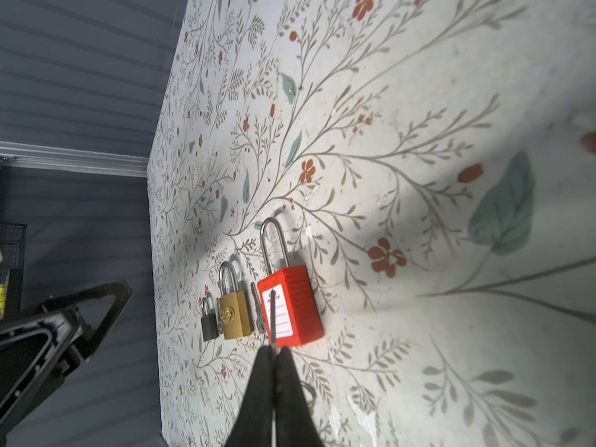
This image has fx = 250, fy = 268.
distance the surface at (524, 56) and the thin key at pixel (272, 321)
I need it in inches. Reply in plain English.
The real-world distance between the surface at (524, 56) and the thin key at pixel (272, 321) is approximately 5.4 inches.
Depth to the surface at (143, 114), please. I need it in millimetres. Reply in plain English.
The estimated depth of the surface at (143, 114) from the camera is 637 millimetres.
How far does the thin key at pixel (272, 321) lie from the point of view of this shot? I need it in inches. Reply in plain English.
The thin key at pixel (272, 321) lies at roughly 5.0 inches from the camera.
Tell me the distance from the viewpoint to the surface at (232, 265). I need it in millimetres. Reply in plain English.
In this image, the depth of the surface at (232, 265) is roughly 254 millimetres.
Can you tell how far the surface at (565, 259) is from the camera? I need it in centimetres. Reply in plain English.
From the viewpoint of this photo, the surface at (565, 259) is 8.4 centimetres away.
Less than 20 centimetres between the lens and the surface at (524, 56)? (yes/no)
Yes.
